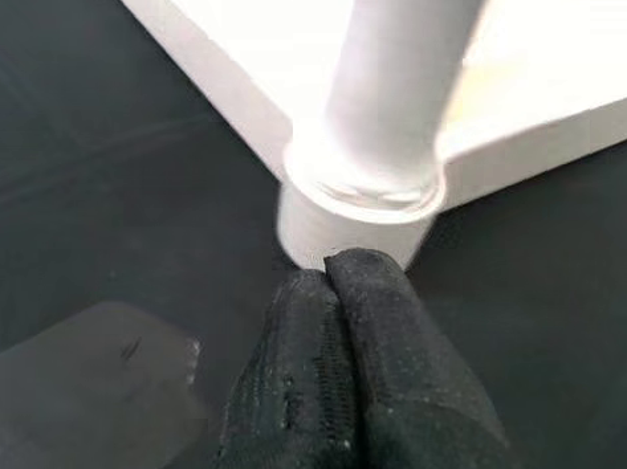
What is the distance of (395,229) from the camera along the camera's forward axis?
0.530 feet

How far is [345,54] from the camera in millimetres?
139

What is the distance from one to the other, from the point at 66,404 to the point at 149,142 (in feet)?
0.375

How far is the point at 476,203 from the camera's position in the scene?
228 millimetres

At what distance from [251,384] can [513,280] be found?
0.158m

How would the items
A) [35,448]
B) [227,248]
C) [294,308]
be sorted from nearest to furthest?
1. [294,308]
2. [35,448]
3. [227,248]

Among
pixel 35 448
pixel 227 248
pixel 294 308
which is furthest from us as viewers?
pixel 227 248

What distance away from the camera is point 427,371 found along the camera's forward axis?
0.064 m

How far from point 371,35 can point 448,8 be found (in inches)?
0.73

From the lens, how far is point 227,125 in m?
0.236

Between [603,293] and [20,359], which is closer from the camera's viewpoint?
[20,359]

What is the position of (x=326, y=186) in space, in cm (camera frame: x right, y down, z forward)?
(0.4, -1.4, 16.1)

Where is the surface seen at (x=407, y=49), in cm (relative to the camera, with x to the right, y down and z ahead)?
(2.2, -4.4, 12.7)

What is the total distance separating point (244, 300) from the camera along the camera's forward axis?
0.176 m

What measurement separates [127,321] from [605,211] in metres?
0.205

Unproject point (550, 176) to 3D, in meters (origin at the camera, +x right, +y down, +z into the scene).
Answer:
(0.110, -0.027, 0.252)

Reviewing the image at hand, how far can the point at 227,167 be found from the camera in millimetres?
217

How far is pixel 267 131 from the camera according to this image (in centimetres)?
21.1

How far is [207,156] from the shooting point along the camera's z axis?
0.219 meters

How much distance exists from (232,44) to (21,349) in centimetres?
14.3

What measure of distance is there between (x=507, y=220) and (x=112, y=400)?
164 millimetres

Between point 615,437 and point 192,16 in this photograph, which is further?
point 192,16

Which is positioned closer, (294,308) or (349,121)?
(294,308)
